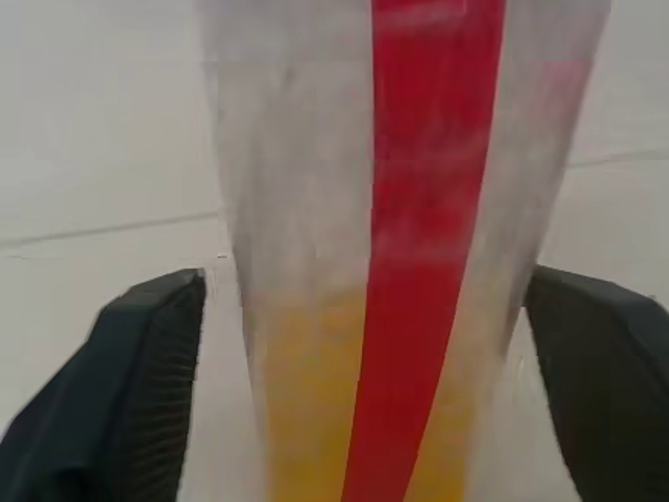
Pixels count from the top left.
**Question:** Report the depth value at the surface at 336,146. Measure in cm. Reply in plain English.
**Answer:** From where the picture was taken, the surface at 336,146 is about 6.4 centimetres away.

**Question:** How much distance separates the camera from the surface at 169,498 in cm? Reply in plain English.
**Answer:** The surface at 169,498 has a depth from the camera of 7.5 centimetres.

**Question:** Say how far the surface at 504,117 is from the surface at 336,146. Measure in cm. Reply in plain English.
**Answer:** Measured point to point, the surface at 504,117 and the surface at 336,146 are 1.8 centimetres apart.

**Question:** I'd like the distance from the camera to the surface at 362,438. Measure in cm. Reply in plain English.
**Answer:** The camera's distance to the surface at 362,438 comes out to 9.2 centimetres.

